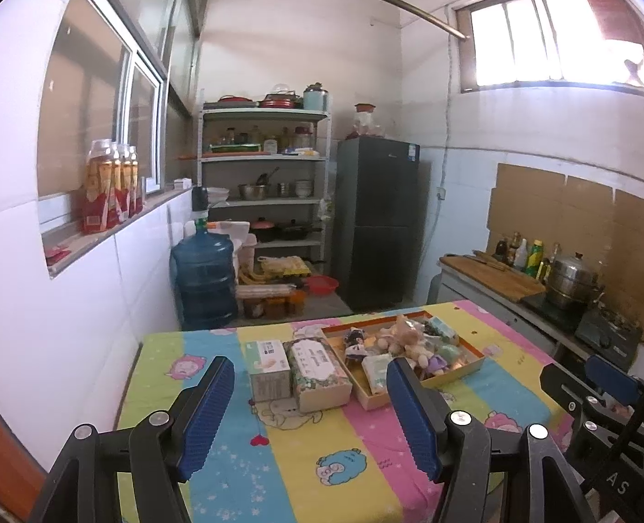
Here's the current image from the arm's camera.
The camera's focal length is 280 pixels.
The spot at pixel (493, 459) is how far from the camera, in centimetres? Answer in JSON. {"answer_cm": 5.9}
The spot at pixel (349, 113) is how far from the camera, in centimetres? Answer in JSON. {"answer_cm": 245.4}
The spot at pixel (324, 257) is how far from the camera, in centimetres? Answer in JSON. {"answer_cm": 262.7}
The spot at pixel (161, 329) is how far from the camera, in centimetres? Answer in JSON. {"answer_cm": 79.1}
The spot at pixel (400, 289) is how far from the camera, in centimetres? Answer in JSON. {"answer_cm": 258.0}
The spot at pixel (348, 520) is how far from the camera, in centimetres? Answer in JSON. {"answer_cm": 23.3}
